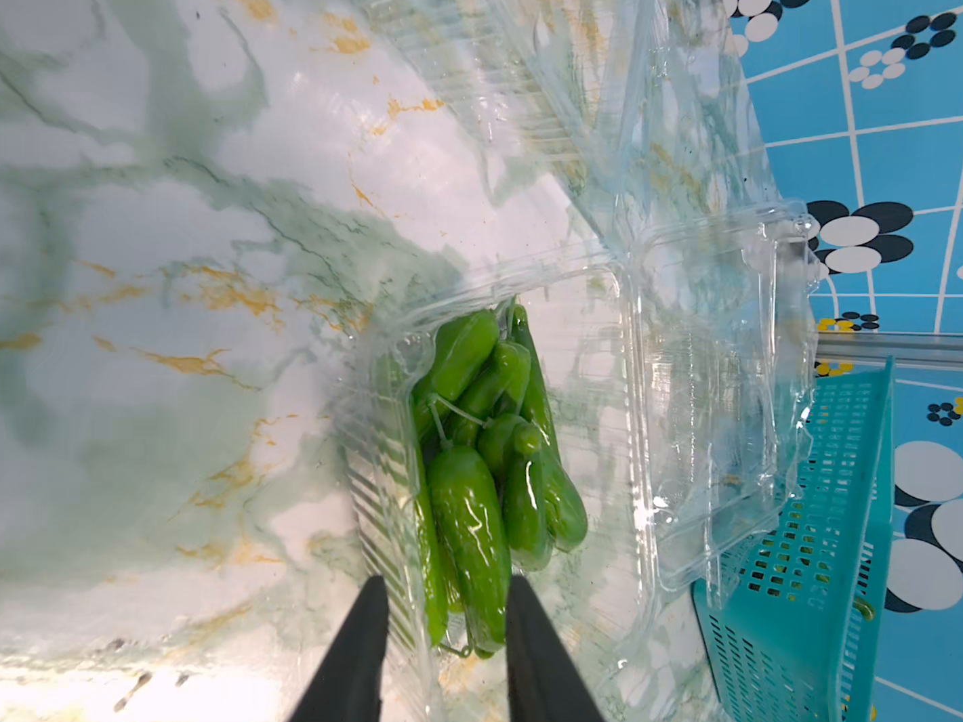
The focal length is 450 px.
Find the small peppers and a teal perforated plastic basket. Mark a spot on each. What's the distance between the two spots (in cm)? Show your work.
Small peppers: at (476, 469), depth ≈ 15.8 cm
Teal perforated plastic basket: at (821, 651), depth ≈ 30.3 cm
Difference across the image ≈ 28.5 cm
Depth difference = 30.3 − 15.8 = 14.5 cm
Total distance = √(difference across the image² + depth difference²) = √(28.5² + 14.5²) = 32.0 cm
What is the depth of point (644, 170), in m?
0.309
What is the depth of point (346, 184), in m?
0.163
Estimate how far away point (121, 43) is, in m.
0.118
